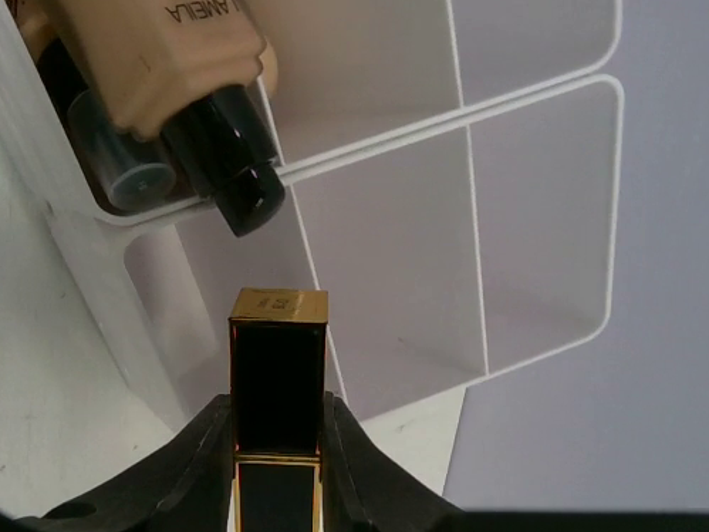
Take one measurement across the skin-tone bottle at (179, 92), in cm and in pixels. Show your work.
Actual span ≈ 4.0 cm
Edge pixels: (120, 129), (264, 40)
Span in the image = √((264 - 120)² + (129 - 40)²) = 169 px
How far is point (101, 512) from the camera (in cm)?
7.1
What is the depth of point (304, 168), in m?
0.15
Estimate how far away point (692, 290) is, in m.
0.30
